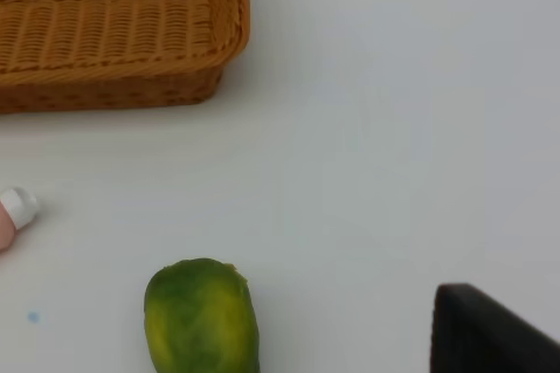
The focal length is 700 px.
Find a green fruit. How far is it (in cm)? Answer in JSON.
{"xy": [204, 333], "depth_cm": 35.6}
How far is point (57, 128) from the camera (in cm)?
55.8
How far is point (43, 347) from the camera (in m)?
0.424
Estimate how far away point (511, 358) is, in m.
0.092
